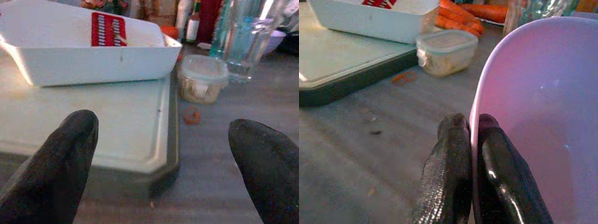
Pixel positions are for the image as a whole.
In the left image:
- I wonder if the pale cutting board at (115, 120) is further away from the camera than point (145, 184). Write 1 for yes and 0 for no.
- 1
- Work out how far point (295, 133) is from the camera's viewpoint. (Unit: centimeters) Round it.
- about 25 centimeters
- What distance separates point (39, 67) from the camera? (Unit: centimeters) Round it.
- about 22 centimeters
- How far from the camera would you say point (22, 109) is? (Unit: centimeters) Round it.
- about 21 centimeters
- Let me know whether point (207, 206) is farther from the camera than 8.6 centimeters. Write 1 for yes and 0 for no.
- 1
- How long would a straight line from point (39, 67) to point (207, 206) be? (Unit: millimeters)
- about 220 millimeters
